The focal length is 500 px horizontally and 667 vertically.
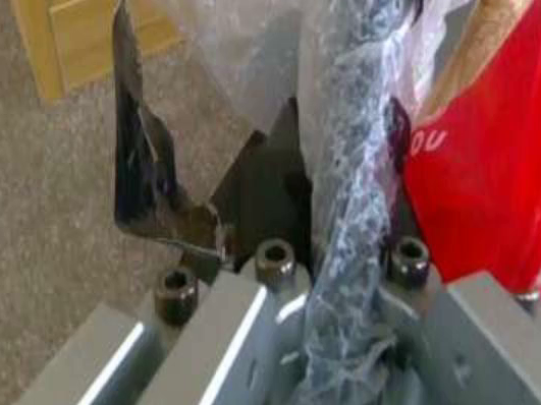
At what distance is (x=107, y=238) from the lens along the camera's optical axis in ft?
1.121

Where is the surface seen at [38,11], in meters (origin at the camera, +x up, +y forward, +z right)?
(0.081, 0.269, -0.131)

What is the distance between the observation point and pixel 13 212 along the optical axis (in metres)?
0.327

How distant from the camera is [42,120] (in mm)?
342

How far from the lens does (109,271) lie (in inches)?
13.34

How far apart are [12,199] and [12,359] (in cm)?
7.7

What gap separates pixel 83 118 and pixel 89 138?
0.042ft

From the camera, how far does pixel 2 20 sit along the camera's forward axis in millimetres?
346

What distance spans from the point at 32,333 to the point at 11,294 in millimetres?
23

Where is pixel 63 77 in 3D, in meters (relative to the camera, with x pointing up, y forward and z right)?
(0.065, 0.333, -0.142)

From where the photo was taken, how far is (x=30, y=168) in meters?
0.334

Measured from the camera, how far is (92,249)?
0.338 metres

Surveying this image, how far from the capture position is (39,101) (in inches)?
13.54

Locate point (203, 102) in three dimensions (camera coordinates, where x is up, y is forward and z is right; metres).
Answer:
(0.058, 0.371, -0.051)

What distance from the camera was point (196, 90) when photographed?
37.2cm
